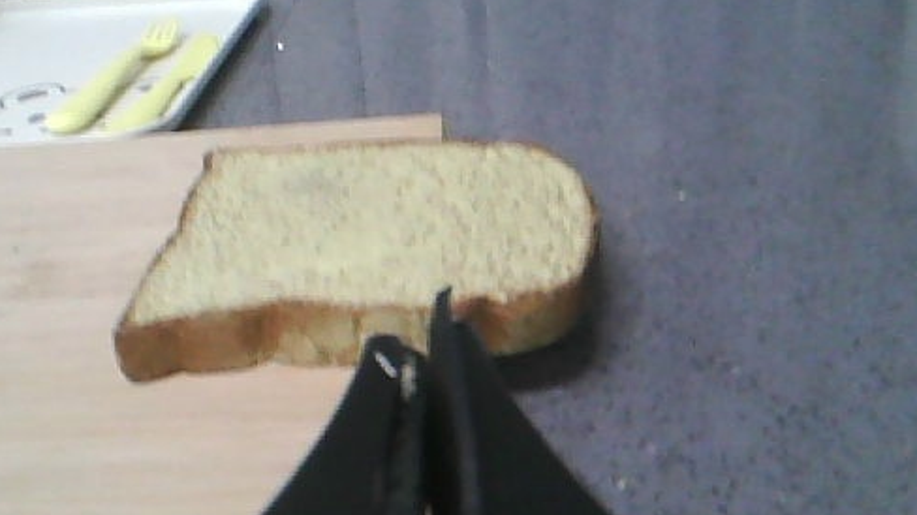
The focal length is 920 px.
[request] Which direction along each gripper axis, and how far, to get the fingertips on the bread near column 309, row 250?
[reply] left by 0.035 m, down by 0.061 m, forward by 0.163 m
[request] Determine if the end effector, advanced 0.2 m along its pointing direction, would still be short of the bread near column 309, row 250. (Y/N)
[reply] N
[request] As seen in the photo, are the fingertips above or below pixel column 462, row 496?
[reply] above
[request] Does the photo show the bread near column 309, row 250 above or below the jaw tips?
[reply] above
